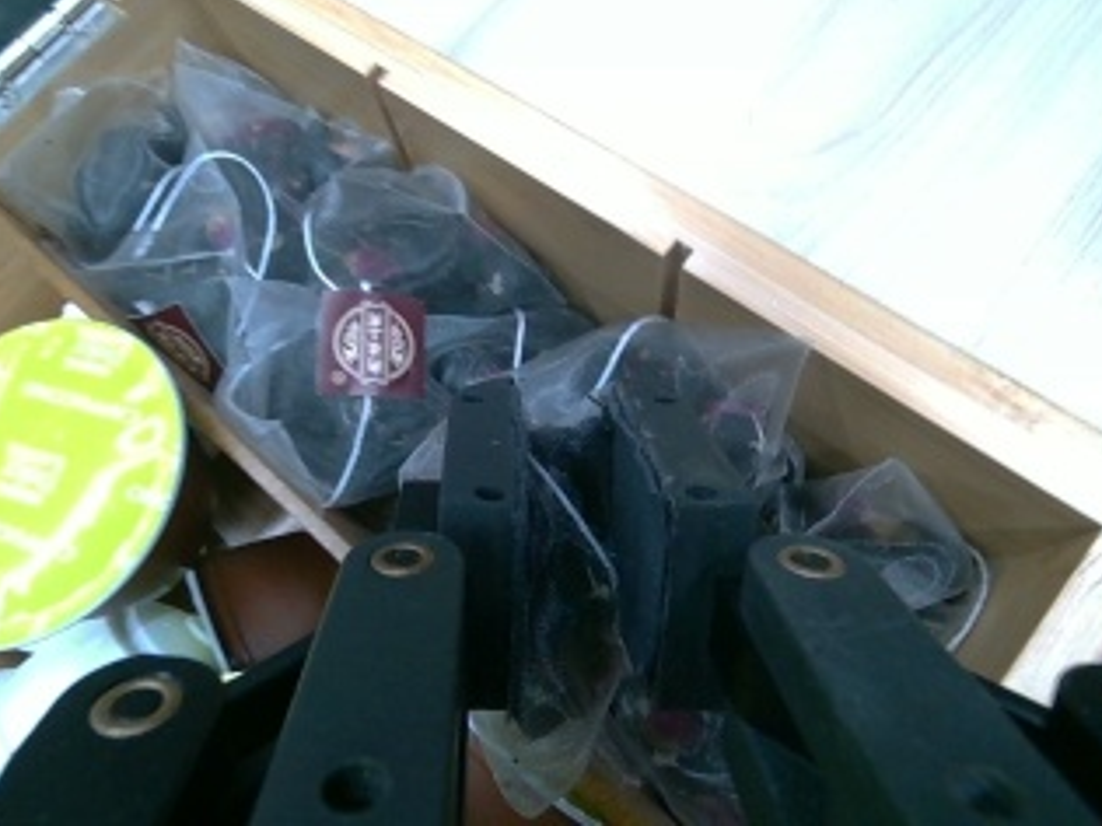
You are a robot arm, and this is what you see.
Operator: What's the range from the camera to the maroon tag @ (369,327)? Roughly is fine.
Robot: Looks like 14 cm.
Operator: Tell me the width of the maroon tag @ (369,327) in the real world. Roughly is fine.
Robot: Around 2 cm, I'd say.
